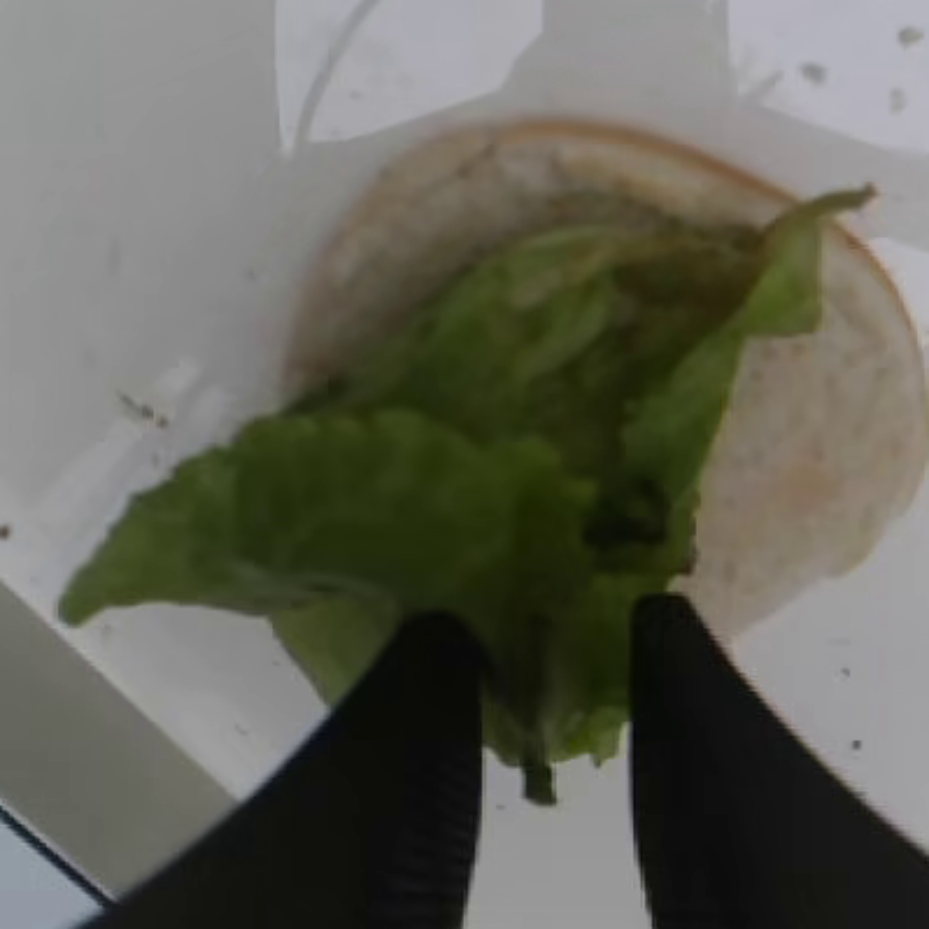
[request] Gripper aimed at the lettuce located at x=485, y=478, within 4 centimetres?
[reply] yep
